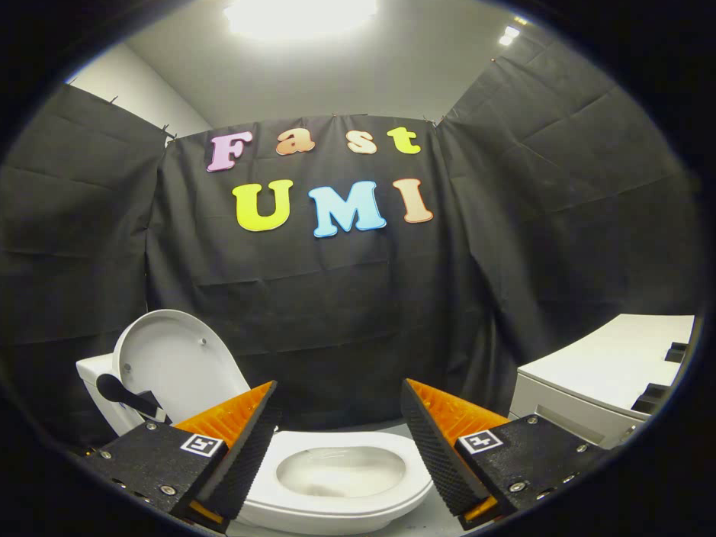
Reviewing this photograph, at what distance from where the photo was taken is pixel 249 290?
1.08 m

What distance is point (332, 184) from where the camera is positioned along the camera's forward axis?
4.334ft

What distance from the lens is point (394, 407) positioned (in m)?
1.10

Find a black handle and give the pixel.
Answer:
(120, 392)

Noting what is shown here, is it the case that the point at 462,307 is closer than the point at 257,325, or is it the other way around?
the point at 257,325

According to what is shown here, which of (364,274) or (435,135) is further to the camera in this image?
(435,135)

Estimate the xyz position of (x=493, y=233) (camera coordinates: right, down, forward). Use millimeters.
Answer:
(656, -198, 1075)

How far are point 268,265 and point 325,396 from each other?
0.77 metres

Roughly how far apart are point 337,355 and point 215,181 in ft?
4.14

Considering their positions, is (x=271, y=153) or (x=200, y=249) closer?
(x=200, y=249)

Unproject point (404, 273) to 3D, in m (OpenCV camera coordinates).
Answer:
(0.236, 0.028, 1.253)

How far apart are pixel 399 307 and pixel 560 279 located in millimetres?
770

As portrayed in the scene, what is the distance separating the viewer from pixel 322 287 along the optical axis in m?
1.16

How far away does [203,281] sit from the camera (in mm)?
1023

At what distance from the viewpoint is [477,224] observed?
1171mm

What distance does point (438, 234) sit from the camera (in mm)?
1337

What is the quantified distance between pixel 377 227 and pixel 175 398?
3.920 ft

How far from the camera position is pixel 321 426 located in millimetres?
1008

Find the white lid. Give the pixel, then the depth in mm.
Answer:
(174,365), 330 mm
